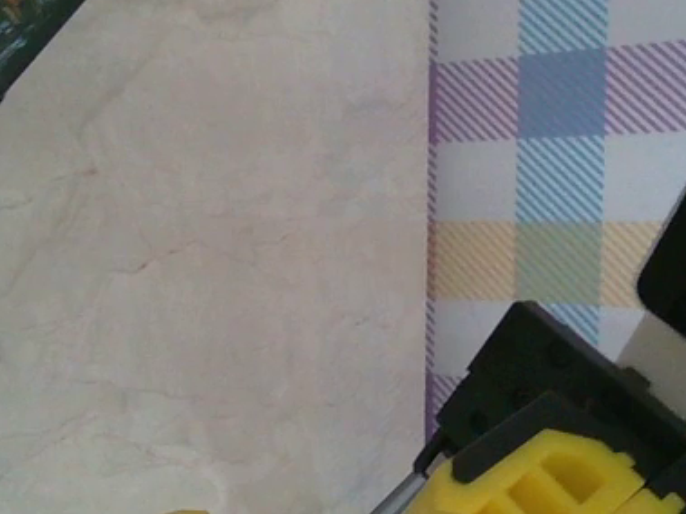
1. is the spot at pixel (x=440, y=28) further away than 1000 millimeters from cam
No.
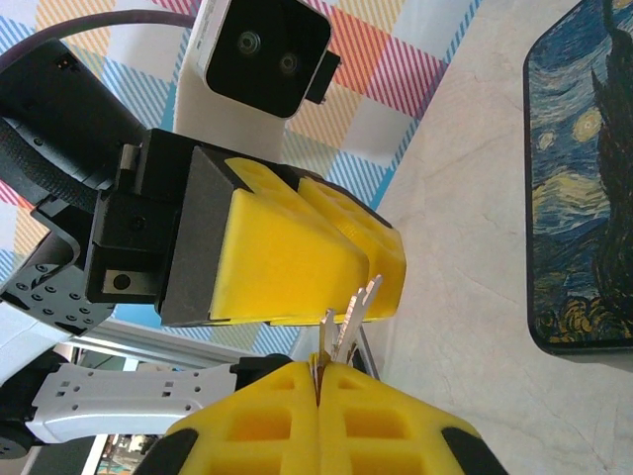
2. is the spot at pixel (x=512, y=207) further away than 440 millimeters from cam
No.
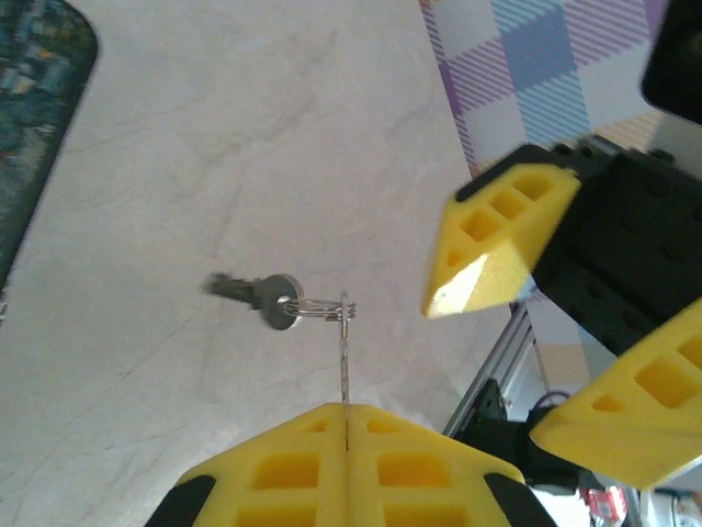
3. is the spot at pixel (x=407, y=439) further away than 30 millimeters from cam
Yes.
